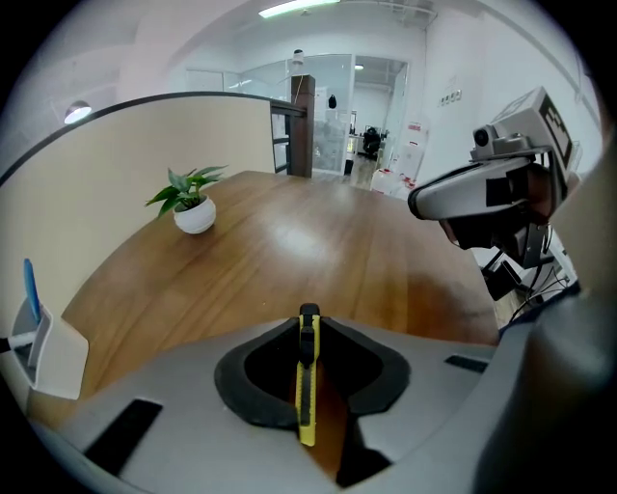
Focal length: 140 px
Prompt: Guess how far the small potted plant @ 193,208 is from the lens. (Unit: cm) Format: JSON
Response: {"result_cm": 15.8}

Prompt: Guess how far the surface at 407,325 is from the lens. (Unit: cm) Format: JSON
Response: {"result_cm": 10.7}

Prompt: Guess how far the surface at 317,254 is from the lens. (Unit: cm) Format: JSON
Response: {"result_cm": 16.7}

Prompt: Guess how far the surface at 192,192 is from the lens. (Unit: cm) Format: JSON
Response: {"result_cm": 16.1}

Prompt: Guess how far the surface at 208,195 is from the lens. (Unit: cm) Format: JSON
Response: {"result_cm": 29.1}

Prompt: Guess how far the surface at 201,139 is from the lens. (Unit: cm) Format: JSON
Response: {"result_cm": 28.3}

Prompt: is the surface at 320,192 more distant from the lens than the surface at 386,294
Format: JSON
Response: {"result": true}

